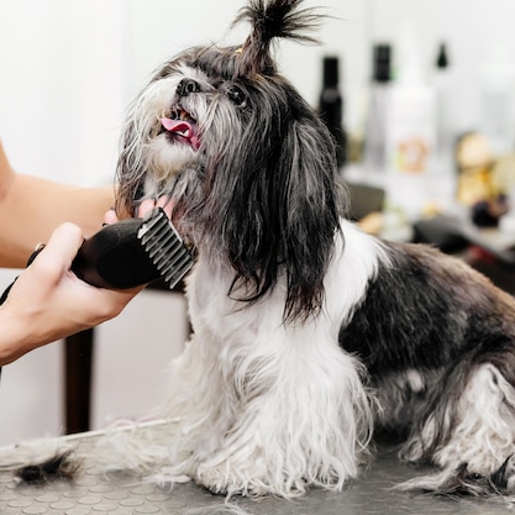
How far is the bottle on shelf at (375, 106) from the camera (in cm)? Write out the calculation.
Endpoints: (383, 43), (373, 168)
Real size ≈ 32.3 cm
Size in pixels = √((383 - 373)² + (168 - 43)²) = 125 px
Focal length ≈ 1140 px
Distance = focal length · real size / size in pixels = 1140 · 32.3 / 125 = 294.6 cm
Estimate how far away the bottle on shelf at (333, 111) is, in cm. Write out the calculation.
Endpoints: (328, 55), (338, 165)
Real size ≈ 27.6 cm
Size in pixels = √((338 - 328)² + (165 - 55)²) = 110 px
Distance = focal length · real size / size in pixels = 1140 · 27.6 / 110 = 286.0 cm
